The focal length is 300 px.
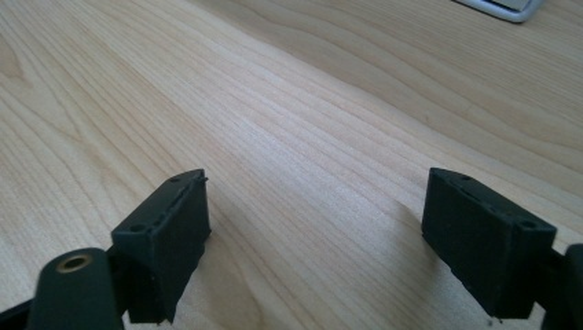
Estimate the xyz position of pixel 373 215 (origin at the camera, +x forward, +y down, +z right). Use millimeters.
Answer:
(108, 18, 30)

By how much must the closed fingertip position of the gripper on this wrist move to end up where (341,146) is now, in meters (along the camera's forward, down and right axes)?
(0.010, -0.014, 0.012)

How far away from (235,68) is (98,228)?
8.9cm

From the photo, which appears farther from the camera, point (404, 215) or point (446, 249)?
point (404, 215)

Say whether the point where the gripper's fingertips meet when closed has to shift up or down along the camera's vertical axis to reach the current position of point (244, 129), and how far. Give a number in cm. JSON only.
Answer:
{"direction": "up", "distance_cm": 2.1}

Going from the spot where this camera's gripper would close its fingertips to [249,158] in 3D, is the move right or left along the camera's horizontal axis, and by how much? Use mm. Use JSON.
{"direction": "left", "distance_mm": 25}

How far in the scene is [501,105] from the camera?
13.3 cm

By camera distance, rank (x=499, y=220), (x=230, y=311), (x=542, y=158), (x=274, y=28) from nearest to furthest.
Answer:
(x=499, y=220) → (x=230, y=311) → (x=542, y=158) → (x=274, y=28)

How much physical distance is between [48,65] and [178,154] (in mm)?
86

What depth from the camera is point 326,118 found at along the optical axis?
0.129 m

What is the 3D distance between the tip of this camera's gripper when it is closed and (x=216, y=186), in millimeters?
37

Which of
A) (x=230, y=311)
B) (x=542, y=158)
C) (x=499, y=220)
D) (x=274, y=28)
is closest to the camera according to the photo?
(x=499, y=220)

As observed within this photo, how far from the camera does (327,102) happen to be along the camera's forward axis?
13.3cm

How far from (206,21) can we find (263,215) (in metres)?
0.114

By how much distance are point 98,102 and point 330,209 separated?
4.38 inches

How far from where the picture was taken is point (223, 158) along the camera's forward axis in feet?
0.389

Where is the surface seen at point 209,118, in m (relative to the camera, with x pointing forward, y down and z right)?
(0.128, -0.020, -0.035)

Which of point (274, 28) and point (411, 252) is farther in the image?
point (274, 28)

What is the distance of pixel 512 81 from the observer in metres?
0.140

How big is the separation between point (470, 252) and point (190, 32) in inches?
6.15

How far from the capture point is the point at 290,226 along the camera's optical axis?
0.347 ft

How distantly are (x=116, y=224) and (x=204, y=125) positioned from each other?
5.0 centimetres

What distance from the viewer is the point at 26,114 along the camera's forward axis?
0.128 m

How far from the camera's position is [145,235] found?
0.189ft

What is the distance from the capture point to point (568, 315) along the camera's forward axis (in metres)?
0.054

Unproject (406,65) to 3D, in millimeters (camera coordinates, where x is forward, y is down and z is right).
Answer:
(145, -48, 56)

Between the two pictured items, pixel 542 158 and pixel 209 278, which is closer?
pixel 209 278
